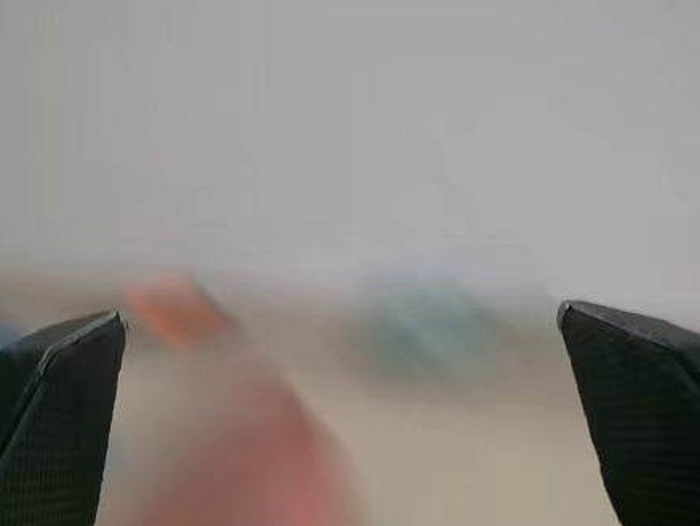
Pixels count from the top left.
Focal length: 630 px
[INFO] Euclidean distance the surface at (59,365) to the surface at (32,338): 1.6 centimetres
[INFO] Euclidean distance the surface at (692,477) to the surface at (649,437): 0.9 centimetres
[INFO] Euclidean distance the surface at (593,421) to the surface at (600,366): 1.0 centimetres
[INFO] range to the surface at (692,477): 7.3 centimetres
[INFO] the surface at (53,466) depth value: 6.8 centimetres
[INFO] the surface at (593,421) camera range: 10.0 centimetres
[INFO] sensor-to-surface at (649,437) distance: 8.2 centimetres
